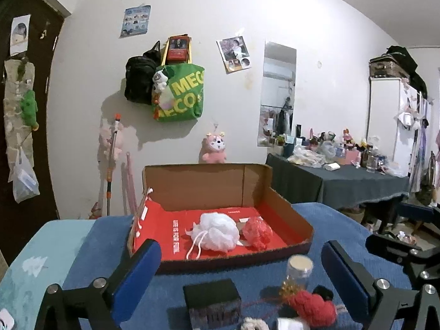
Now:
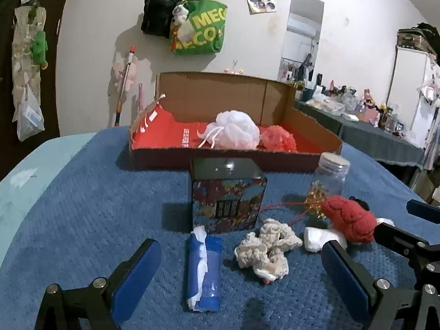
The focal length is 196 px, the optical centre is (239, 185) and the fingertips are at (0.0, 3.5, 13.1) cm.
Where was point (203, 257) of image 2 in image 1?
out of view
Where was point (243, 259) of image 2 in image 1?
out of view
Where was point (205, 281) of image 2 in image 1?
out of view
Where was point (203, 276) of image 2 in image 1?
out of view
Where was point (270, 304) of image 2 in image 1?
out of view
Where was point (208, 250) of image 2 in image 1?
out of view
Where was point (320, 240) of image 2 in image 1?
[288, 328]
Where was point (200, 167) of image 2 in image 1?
[191, 295]
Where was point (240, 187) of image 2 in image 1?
[222, 306]
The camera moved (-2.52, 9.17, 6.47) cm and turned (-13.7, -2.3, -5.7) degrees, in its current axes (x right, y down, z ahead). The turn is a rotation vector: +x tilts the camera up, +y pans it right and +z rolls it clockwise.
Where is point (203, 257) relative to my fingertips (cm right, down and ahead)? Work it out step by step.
Match in image 1: out of view, so can't triangulate
Depth ≈ 15.3 cm
Right of the camera ≈ -3.1 cm
Down from the camera ≈ 5.9 cm
Offset = (right, down, depth) − fingertips = (-3.1, 5.9, 15.3) − (0.0, 3.5, 13.1) = (-3.1, 2.4, 2.2) cm
Between the fingers? no
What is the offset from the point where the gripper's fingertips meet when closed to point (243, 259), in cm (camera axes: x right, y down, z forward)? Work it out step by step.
Match in image 1: out of view, so can't triangulate
Depth ≈ 15.5 cm
Right of the camera ≈ 0.3 cm
Down from the camera ≈ 6.2 cm
Offset = (right, down, depth) − fingertips = (0.3, 6.2, 15.5) − (0.0, 3.5, 13.1) = (0.3, 2.7, 2.4) cm
Between the fingers? no
